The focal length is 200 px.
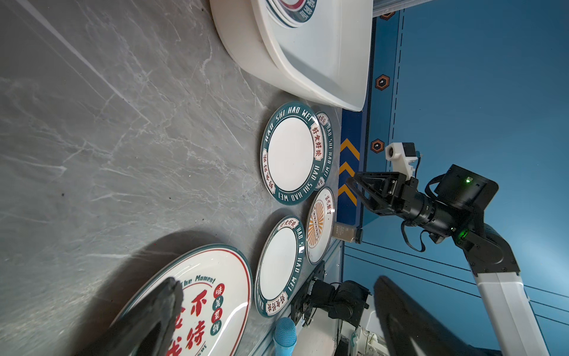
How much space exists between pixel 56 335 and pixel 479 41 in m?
0.92

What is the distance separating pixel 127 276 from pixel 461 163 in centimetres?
80.3

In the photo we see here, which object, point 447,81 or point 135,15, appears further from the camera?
point 447,81

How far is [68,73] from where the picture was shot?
0.14 meters

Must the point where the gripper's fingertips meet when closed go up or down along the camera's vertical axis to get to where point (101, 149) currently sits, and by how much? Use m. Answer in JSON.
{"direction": "up", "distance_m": 0.069}

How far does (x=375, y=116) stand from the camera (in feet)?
2.26

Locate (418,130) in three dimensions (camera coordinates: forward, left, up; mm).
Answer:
(631, -449, 129)

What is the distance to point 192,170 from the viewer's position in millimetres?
229

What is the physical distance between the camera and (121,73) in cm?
16.6

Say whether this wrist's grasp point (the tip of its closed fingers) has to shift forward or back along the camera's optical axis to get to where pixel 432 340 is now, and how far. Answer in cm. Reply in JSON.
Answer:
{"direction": "back", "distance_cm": 3.1}

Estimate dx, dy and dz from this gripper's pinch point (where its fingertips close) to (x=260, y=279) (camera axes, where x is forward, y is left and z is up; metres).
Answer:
(0.259, 0.029, -0.122)

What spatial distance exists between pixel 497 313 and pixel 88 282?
55.9 cm

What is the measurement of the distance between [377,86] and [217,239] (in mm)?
683

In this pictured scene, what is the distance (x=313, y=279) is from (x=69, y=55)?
0.61 m

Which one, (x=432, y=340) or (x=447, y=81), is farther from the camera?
(x=447, y=81)

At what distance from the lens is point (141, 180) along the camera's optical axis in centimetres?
18.7

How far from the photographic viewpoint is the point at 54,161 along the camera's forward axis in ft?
0.46

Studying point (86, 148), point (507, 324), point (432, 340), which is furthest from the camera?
point (507, 324)

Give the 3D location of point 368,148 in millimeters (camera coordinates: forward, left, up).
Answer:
(718, -328, 89)

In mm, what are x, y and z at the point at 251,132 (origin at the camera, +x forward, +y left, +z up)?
(306, 39, 61)

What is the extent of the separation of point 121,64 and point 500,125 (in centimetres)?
81.7

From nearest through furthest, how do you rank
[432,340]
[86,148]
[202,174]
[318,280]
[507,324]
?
[432,340], [86,148], [202,174], [507,324], [318,280]

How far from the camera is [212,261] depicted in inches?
9.90

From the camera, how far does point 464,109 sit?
56.7 cm

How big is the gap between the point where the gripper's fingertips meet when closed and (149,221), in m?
0.16

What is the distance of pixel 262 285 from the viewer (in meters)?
0.36

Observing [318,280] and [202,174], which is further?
[318,280]
